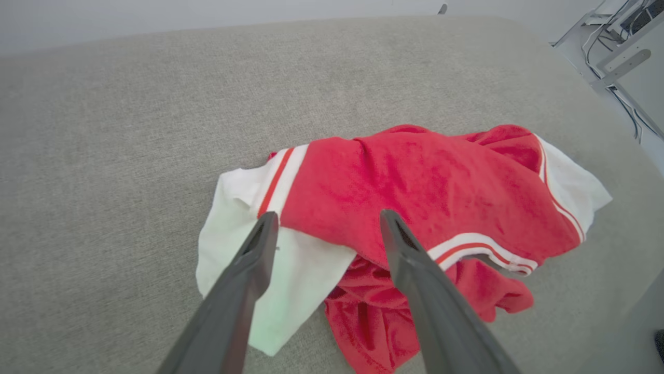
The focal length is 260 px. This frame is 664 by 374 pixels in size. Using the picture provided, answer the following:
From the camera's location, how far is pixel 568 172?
25.3cm

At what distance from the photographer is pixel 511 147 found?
0.789 feet

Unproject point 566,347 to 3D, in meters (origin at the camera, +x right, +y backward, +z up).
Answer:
(0.225, -0.230, -0.162)

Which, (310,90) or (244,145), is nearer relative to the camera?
(244,145)

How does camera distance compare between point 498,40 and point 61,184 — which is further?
point 498,40

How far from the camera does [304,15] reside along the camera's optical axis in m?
0.483

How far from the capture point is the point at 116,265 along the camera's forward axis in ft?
0.547

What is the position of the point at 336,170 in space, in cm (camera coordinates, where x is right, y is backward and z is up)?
(0.4, -14.9, 0.5)

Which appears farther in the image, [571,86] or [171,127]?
[571,86]

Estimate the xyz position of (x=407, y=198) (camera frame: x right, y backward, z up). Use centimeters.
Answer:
(4.7, -15.6, -1.2)

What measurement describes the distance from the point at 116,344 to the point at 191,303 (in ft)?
0.154

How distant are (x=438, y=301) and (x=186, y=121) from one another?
23.5cm

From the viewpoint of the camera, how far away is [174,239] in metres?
0.181

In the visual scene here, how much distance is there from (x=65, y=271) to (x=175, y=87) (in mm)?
170

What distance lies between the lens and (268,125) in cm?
23.6

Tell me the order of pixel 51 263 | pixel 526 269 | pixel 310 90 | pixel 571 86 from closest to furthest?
1. pixel 51 263
2. pixel 526 269
3. pixel 310 90
4. pixel 571 86

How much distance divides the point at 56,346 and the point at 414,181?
0.791ft

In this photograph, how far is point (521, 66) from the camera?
39.3 centimetres

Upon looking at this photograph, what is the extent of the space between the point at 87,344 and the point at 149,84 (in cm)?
21.0

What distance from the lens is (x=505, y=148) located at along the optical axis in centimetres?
24.1

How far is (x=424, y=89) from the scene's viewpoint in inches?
12.00

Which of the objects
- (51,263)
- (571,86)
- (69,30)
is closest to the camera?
(51,263)

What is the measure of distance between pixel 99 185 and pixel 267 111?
0.144 metres
